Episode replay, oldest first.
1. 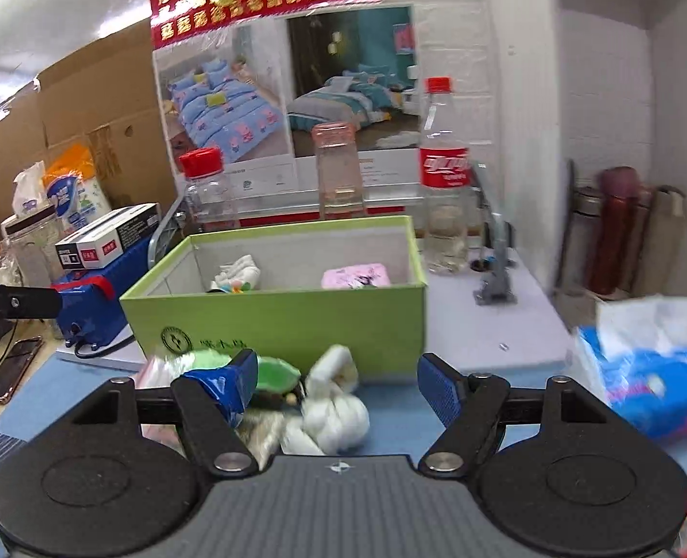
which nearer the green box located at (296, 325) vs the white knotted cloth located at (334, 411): white knotted cloth
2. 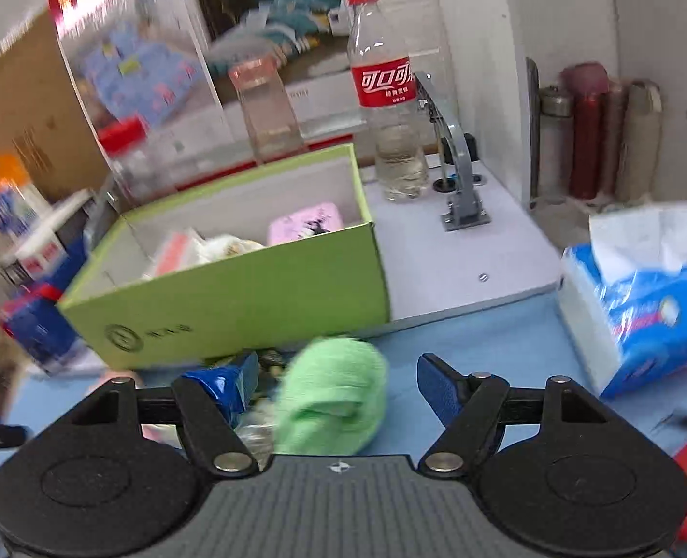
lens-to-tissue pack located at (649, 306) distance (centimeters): 15.9
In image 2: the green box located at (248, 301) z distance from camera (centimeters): 25.0
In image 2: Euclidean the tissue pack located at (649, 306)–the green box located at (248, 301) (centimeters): 26.8
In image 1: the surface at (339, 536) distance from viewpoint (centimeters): 4.1
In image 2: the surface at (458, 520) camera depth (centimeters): 4.3
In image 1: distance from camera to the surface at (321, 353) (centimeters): 30.3
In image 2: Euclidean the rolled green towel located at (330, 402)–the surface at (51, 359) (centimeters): 40.9
